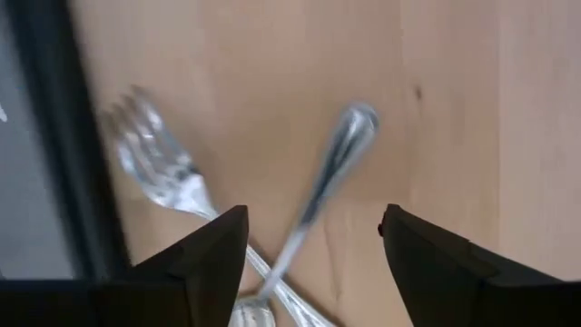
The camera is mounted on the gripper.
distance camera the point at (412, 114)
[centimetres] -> Somewhere near 15.2cm.
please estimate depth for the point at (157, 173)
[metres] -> 0.150m or so.
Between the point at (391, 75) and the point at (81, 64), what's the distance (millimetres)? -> Around 160mm, point to point.
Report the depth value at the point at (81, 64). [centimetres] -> Looks like 15.1cm.
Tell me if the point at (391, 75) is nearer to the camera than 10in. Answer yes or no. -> Yes
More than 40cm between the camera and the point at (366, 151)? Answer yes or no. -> No
